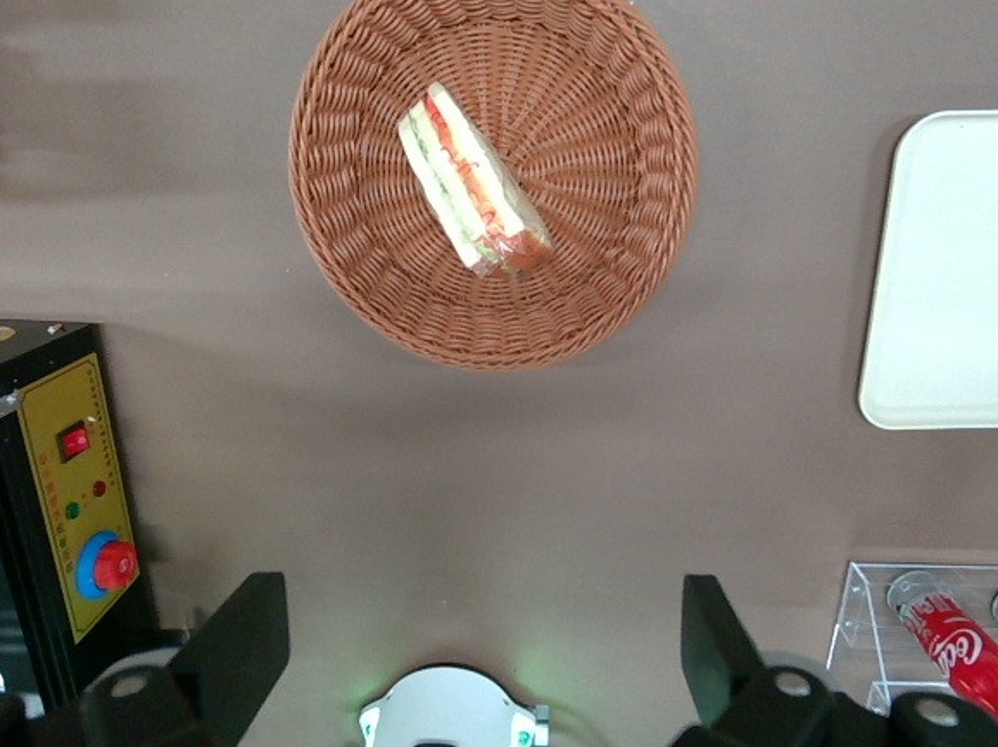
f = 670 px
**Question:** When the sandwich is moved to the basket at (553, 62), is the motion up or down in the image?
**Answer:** up

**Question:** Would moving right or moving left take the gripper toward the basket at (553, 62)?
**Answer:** right

